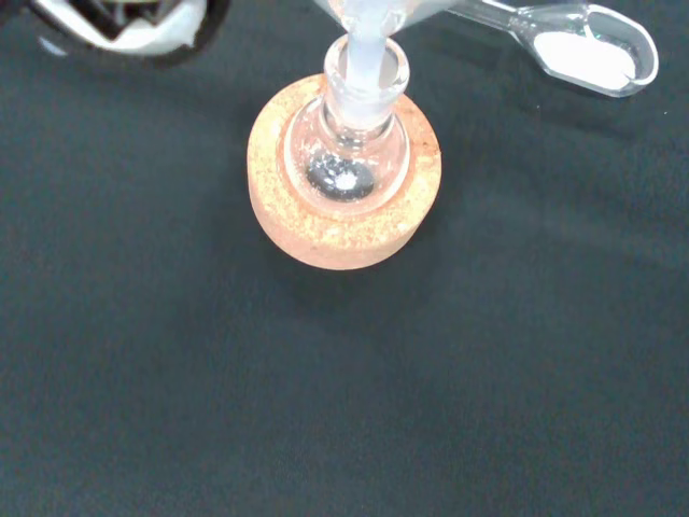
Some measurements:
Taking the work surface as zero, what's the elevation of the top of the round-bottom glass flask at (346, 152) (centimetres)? 8.6
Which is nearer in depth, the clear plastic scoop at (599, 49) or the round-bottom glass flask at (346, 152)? round-bottom glass flask
